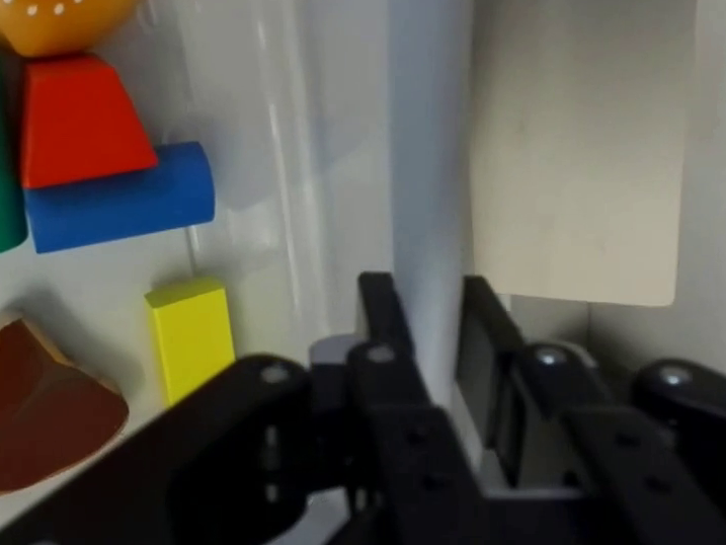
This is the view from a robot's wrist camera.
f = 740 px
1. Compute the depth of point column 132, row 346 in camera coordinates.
28.7 centimetres
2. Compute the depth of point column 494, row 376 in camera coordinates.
13.7 centimetres
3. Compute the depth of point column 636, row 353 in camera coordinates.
40.4 centimetres
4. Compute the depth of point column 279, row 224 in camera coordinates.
30.2 centimetres
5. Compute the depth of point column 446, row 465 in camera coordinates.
9.5 centimetres
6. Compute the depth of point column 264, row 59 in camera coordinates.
27.3 centimetres
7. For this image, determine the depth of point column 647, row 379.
12.6 centimetres
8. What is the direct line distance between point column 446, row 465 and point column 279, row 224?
21.6 centimetres
